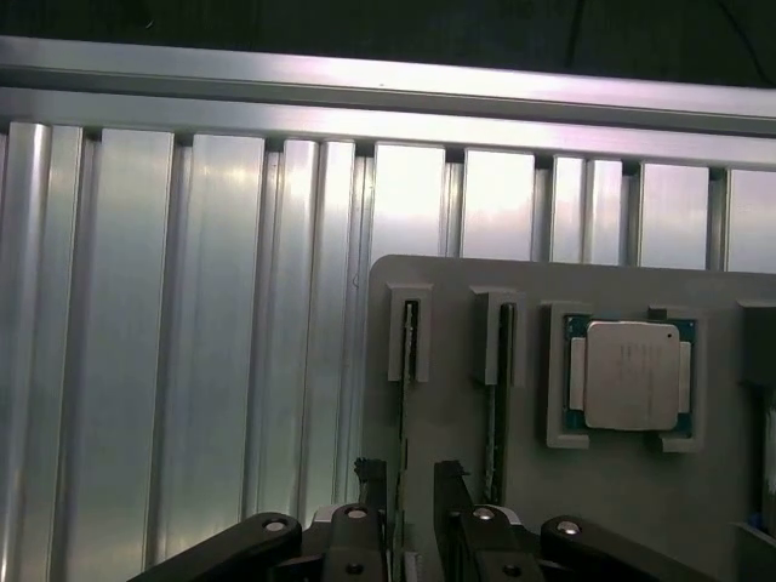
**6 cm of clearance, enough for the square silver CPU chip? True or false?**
true

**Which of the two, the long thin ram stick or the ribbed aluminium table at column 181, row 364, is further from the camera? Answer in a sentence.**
Between the long thin ram stick and the ribbed aluminium table, the one lying at greater depth is the ribbed aluminium table.

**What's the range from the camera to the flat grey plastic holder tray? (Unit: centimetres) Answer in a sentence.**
The camera sees the flat grey plastic holder tray at a depth of 19.9 cm.

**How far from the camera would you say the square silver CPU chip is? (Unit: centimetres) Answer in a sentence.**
The square silver CPU chip appears at a camera distance of 18.8 cm.

